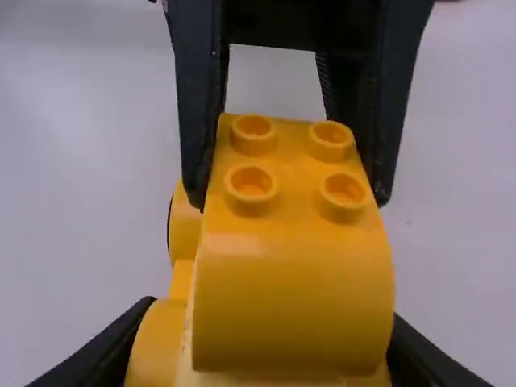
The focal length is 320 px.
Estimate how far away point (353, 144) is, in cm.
7.2
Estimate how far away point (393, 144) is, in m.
0.067
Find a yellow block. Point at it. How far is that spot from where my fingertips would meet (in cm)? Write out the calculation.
Where the fingertips would meet: pixel (261, 313), depth ≈ 9.5 cm
Yellow block: pixel (294, 284), depth ≈ 5.3 cm
Forward = object depth − fingertip depth = 5.3 − 9.5 = -4.2 cm
Right of the fingertips ≈ 0.5 cm
Down from the fingertips ≈ -2.0 cm
Distance = √(forward² + right² + down²) = √((-4.2)² + 0.5² + (-2.0)²) = 4.7 cm
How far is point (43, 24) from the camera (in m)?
0.273
